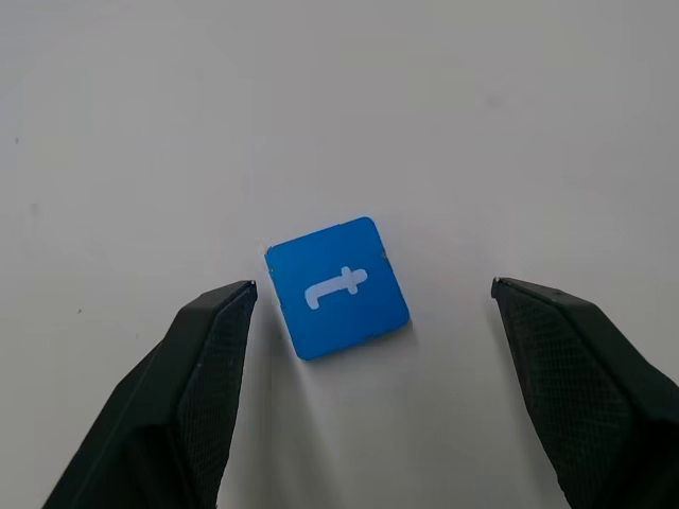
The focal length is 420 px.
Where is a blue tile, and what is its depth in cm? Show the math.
Location: (336, 287)
Edge pixels: (318, 232), (356, 344)
Size in pixels = √((356 - 318)² + (344 - 232)²) = 118 px
Actual size ≈ 2.9 cm
Distance from the camera = focal length · actual size / size in pixels = 420 · 2.9 / 118 = 10.3 cm
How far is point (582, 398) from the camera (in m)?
0.067
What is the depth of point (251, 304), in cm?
10.0
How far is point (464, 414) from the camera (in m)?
0.102
